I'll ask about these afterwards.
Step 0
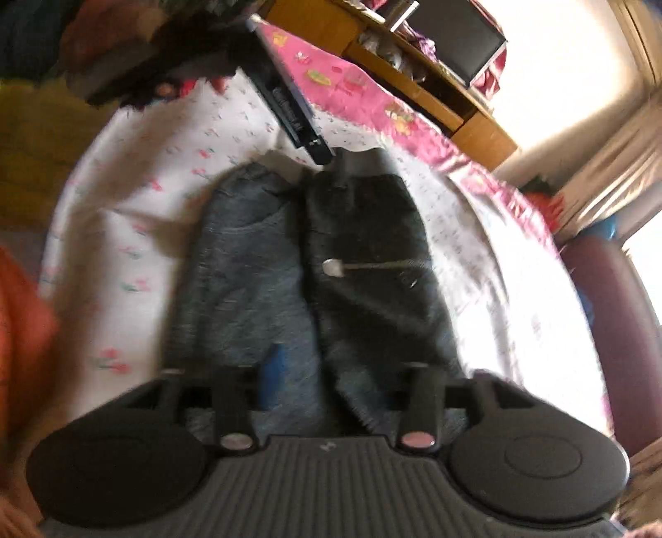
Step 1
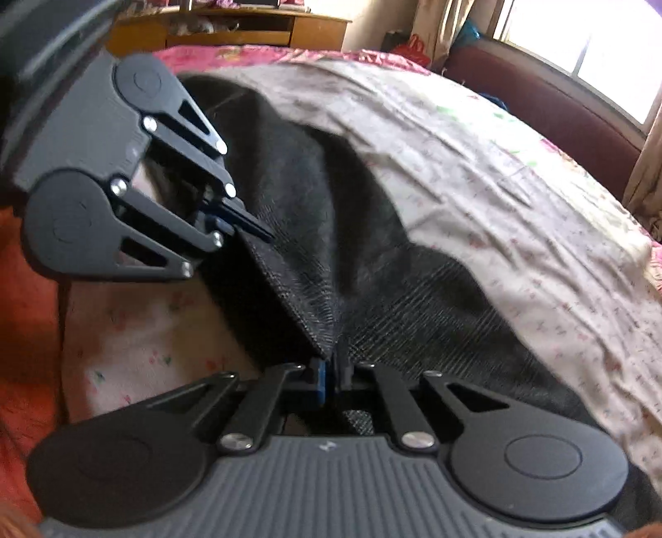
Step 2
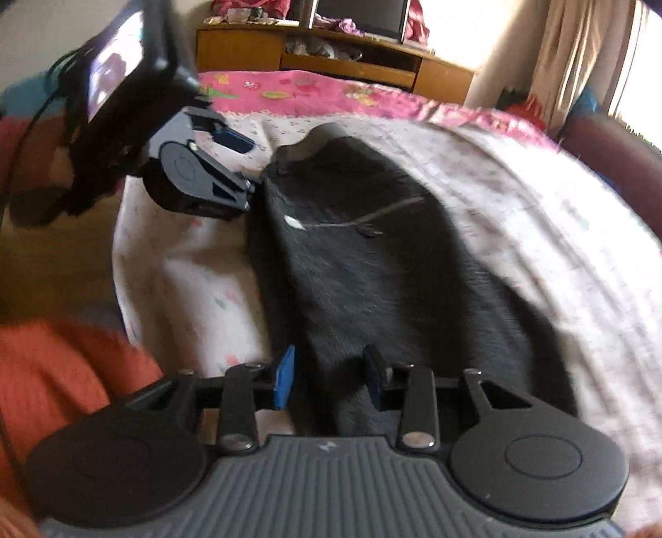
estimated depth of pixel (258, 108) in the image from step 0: 0.346 m.
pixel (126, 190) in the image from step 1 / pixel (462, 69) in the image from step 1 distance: 2.515 m.
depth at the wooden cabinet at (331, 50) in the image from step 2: 1.041 m.
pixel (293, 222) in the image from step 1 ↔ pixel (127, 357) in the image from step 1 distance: 0.127 m.
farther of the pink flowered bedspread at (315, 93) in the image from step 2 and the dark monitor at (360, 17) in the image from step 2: The dark monitor.
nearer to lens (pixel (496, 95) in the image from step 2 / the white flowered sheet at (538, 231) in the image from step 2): The white flowered sheet at (538, 231) in the image from step 2.
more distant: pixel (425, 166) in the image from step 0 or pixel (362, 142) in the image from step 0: Pixel (425, 166) in the image from step 0.
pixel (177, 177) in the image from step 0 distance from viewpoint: 0.221 m.
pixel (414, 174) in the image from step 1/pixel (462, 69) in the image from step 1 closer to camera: Pixel (414, 174) in the image from step 1.
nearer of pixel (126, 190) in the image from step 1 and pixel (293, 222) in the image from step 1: Pixel (126, 190) in the image from step 1.
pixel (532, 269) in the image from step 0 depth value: 0.635 m.
